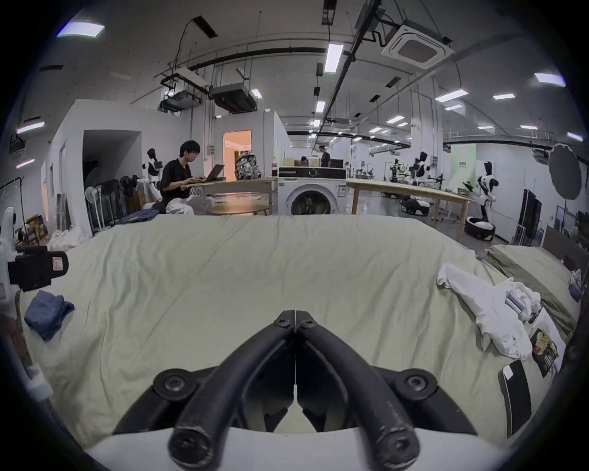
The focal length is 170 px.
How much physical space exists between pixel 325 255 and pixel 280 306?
0.238 meters

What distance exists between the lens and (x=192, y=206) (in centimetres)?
176.0

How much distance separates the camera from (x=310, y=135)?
754.9 cm

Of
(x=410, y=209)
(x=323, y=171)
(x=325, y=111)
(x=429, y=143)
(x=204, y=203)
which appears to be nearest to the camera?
(x=323, y=171)

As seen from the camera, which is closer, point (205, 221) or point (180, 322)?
point (180, 322)

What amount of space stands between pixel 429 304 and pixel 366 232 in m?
0.435

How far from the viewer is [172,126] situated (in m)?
4.160

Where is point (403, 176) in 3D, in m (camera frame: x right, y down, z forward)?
(4.036, -2.171, 5.399)

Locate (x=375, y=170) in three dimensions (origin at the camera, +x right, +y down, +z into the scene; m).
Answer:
(3.698, -2.983, 7.126)

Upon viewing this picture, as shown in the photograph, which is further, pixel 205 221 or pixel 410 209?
pixel 410 209

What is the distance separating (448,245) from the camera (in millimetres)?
569

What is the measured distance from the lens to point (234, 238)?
63.7 cm

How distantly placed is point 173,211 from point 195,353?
1.906 m

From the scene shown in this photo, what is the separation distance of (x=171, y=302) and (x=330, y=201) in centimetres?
139.7

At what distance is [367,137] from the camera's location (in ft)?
22.439

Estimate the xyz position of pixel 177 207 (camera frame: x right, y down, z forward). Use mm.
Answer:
(-1255, -299, 1593)

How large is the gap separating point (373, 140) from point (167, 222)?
8581mm

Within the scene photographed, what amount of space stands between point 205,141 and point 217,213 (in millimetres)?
5195

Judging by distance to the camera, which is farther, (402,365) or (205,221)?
(205,221)

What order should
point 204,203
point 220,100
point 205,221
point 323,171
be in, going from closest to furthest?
point 205,221
point 323,171
point 204,203
point 220,100

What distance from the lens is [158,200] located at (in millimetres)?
2967

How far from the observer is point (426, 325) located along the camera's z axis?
24.5cm

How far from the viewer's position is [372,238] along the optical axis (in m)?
0.645
